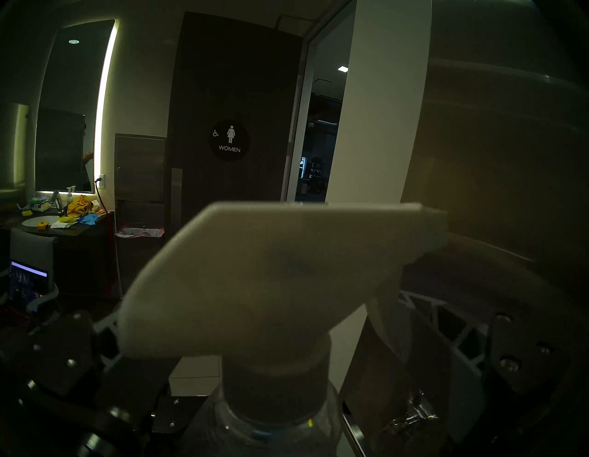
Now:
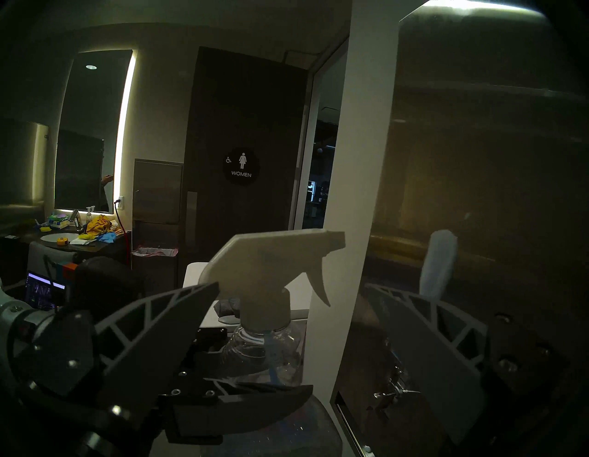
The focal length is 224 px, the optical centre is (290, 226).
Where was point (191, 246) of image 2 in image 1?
[177, 226]
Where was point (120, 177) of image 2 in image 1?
[101, 154]
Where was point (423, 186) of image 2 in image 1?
[475, 173]
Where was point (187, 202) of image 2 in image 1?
[172, 179]
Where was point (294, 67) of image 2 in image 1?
[288, 34]
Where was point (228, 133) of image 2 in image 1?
[214, 104]
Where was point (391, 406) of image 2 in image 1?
[410, 430]
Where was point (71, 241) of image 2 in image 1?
[51, 225]
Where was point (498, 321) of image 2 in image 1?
on the gripper
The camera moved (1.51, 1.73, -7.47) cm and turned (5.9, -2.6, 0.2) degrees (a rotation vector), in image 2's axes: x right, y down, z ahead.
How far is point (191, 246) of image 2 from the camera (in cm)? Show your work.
Match in image 1: (177, 226)
Lens distortion: small
Without the rotation = (177, 226) rotated by (-5.9, 2.6, -0.2) degrees = (189, 249)
Shift in y = 249 − 246 = 3 px, too small to triangulate
Depth ≈ 180.5 cm
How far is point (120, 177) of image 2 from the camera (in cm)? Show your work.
Match in image 1: (101, 154)
Lens distortion: too large to triangulate
Depth ≈ 172.2 cm
